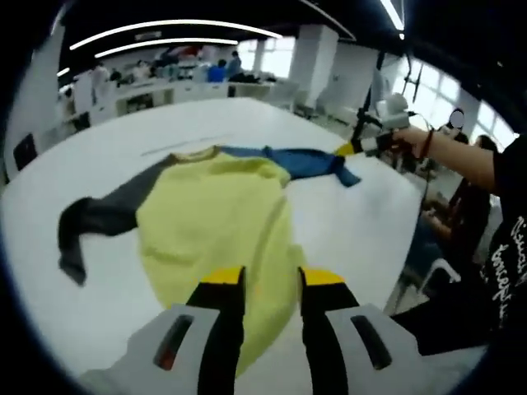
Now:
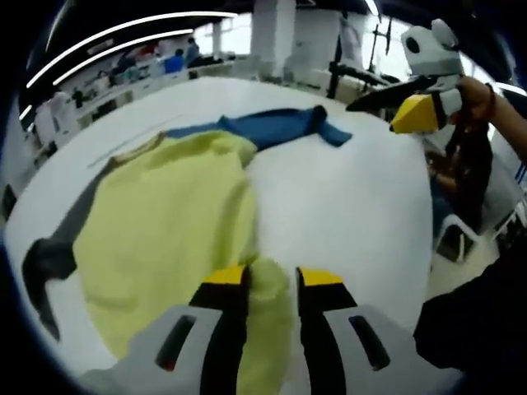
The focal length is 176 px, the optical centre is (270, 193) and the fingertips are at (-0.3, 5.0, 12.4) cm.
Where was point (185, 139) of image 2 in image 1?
[241, 159]
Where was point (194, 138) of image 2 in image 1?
[248, 160]
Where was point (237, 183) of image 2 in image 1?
[278, 204]
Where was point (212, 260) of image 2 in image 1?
[255, 256]
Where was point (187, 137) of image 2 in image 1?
[243, 158]
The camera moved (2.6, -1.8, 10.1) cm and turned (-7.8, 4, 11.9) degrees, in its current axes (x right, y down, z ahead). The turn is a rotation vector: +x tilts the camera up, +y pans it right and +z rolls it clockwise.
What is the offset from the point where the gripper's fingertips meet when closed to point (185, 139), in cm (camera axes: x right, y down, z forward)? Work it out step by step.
In image 1: (241, 159)
Lens distortion: too large to triangulate
Estimated depth ≈ 23.8 cm
Right of the camera ≈ -13.0 cm
Down from the camera ≈ -8.3 cm
Offset = (right, down, depth) − fingertips = (-13.0, -8.3, 23.8) − (-0.3, 5.0, 12.4) = (-12.7, -13.3, 11.4) cm
Between the fingers? no
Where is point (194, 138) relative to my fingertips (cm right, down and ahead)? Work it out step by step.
In image 1: (248, 160)
Lens distortion: too large to triangulate
Estimated depth ≈ 24.0 cm
Right of the camera ≈ -11.5 cm
Down from the camera ≈ -8.4 cm
Offset = (right, down, depth) − fingertips = (-11.5, -8.4, 24.0) − (-0.3, 5.0, 12.4) = (-11.2, -13.4, 11.6) cm
Between the fingers? no
